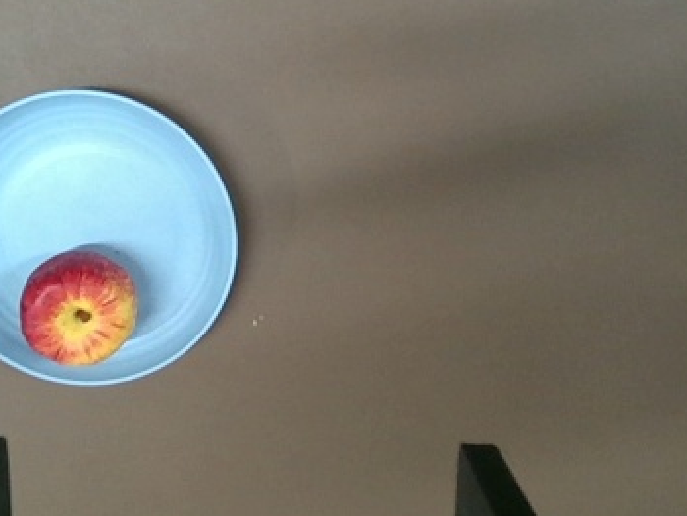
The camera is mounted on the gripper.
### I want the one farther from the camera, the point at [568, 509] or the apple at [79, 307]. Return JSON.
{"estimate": "point at [568, 509]"}

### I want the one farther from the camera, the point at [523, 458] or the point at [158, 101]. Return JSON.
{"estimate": "point at [523, 458]"}

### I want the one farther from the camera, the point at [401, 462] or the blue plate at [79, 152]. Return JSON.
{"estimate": "point at [401, 462]"}

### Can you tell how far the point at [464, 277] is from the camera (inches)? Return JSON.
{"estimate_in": 21.6}

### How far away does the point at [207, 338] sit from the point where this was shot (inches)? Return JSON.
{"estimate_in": 21.3}

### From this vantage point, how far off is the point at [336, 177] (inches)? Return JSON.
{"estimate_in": 20.4}

